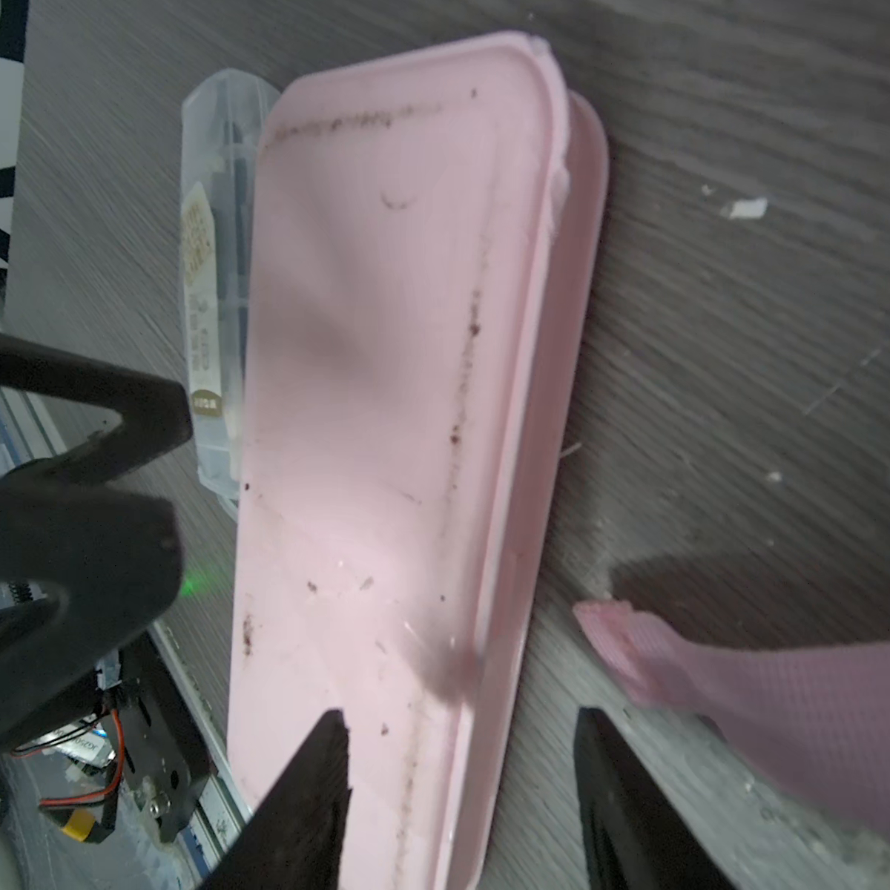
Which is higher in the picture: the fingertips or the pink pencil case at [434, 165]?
In the picture, the pink pencil case at [434, 165] appears higher than the fingertips.

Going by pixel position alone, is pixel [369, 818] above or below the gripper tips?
In the image, pixel [369, 818] is below the gripper tips.

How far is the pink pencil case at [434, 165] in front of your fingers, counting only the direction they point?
0.048 m or so.

